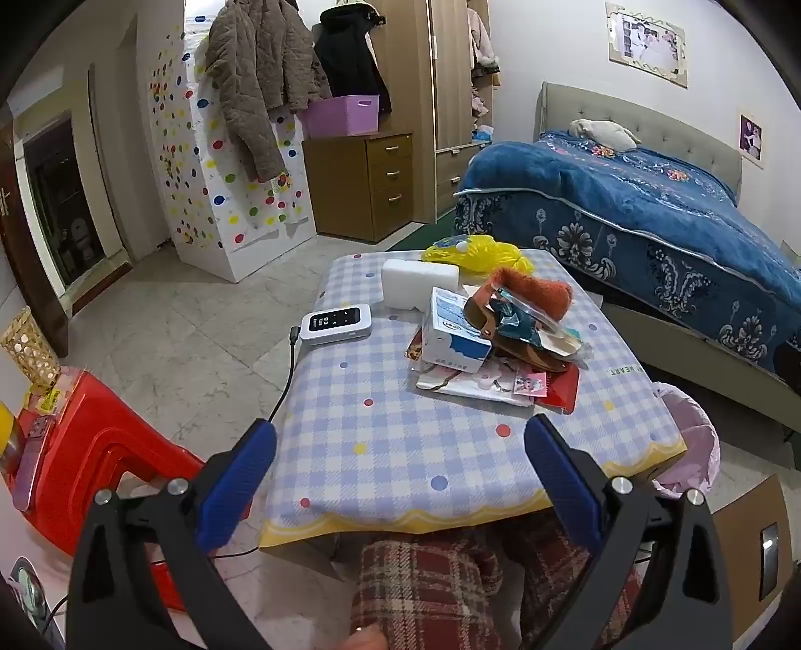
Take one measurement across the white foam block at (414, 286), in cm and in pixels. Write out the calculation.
Physical size ≈ 10.3 cm
Edges: (382, 283), (457, 290)
Size in the image = √((457 - 382)² + (290 - 283)²) = 75 px
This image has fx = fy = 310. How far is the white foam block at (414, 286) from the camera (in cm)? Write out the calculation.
Distance = focal length · physical size / size in the image = 310 · 10.3 / 75 = 42.6 cm
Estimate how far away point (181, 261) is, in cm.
176.9
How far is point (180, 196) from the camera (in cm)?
123.6
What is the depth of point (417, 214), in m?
1.781
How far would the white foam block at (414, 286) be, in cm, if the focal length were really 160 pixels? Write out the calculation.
Distance = focal length · physical size / size in the image = 160 · 10.3 / 75 = 22.0 cm
